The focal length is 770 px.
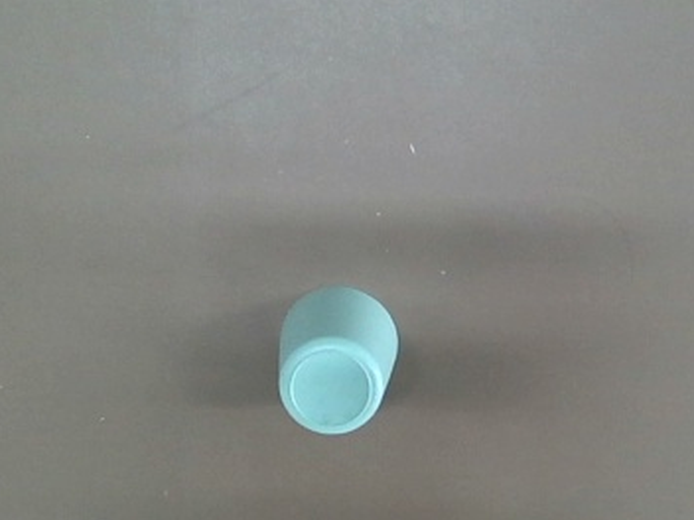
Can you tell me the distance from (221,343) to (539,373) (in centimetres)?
20.8

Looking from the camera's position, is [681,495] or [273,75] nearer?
[273,75]

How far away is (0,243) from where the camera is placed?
19.39 inches

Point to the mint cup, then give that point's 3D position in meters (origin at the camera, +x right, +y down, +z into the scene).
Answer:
[338, 363], at (-0.004, 0.056, 0.411)

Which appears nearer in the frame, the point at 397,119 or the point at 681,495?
the point at 397,119

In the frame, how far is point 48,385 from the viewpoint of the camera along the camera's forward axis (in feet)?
1.675

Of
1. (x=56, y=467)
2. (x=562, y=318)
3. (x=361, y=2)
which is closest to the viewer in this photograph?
(x=361, y=2)

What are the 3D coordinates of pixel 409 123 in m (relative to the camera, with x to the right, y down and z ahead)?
(0.038, -0.084, 0.467)

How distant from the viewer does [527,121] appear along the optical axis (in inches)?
18.25

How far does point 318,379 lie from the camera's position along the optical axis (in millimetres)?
413

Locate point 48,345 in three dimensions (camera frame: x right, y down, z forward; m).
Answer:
(-0.193, 0.056, 0.505)

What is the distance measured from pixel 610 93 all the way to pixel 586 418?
21.3cm

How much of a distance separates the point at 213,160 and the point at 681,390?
0.339 meters

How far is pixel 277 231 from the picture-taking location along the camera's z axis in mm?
484

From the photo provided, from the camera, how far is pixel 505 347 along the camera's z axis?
0.493 metres

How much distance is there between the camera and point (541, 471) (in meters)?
0.509

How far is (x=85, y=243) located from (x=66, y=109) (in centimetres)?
8.3

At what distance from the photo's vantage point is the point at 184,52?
465mm
